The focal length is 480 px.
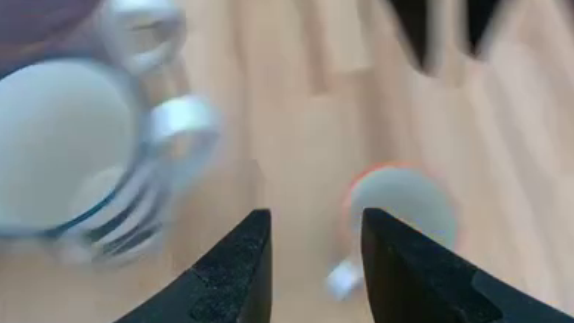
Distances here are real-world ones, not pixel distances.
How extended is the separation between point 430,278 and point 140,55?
0.891 ft

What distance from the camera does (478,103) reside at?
0.503 metres

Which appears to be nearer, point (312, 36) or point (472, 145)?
point (472, 145)

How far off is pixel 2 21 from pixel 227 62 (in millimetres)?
273

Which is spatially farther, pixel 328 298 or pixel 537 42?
pixel 537 42

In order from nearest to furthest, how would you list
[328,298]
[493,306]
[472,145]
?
[493,306] < [328,298] < [472,145]

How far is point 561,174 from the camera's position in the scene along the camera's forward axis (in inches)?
18.59

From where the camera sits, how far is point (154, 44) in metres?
0.312

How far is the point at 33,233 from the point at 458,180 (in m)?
0.388

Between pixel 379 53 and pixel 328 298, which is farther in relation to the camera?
pixel 379 53

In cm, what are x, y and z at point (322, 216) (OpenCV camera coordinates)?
(3.3, 5.1, 45.3)

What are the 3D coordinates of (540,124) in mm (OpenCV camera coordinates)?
(260, -38, 494)

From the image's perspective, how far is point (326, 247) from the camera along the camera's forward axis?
441 millimetres

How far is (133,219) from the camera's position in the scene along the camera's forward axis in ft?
0.713

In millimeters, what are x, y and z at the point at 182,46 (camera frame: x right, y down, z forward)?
(-117, -129, 530)

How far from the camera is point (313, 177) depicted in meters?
0.468

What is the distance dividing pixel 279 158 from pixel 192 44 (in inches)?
6.71

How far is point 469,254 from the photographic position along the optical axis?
1.444 ft

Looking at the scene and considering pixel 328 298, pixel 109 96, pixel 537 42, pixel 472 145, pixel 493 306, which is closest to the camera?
pixel 493 306

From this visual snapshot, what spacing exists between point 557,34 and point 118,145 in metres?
0.526

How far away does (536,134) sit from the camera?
1.605 feet

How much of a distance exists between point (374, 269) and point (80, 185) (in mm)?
140

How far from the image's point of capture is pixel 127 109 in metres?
0.207
